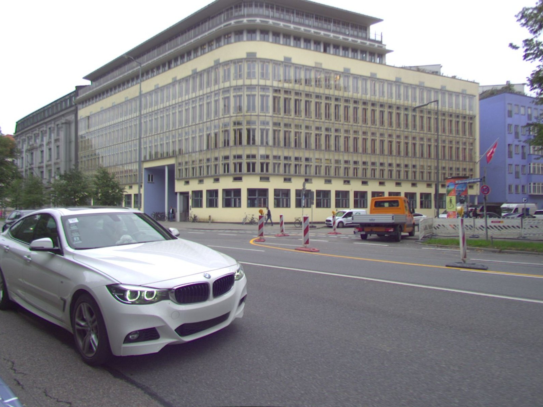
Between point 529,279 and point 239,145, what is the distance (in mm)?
29659

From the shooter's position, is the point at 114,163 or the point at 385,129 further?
the point at 114,163

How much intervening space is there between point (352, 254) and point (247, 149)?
24.5 metres

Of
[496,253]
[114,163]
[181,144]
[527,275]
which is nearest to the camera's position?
[527,275]

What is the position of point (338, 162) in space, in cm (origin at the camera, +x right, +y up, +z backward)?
(745, 447, -3844)

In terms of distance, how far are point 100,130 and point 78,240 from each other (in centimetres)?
5466

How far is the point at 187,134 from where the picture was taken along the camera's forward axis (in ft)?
131

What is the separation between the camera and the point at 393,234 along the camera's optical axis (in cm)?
1693

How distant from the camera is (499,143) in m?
50.8

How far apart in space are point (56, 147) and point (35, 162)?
10.0 m

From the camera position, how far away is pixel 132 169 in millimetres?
46196

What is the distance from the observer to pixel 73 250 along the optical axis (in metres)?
6.49

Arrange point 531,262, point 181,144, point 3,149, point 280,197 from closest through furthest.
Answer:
point 531,262 < point 280,197 < point 181,144 < point 3,149

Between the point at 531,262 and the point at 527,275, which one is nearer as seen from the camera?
the point at 527,275

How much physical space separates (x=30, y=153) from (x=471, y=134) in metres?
82.5

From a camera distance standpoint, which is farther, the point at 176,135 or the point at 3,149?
the point at 3,149

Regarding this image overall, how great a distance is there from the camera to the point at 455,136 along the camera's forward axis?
4563 cm

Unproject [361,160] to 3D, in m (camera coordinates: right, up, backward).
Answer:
(10.28, 4.78, -39.41)

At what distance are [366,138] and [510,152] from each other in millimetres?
25448

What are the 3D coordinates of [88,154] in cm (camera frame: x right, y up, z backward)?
(-3033, 787, -5447)

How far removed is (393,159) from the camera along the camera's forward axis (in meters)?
41.6

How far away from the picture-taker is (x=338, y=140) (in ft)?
128

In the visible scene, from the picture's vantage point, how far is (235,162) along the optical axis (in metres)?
34.7
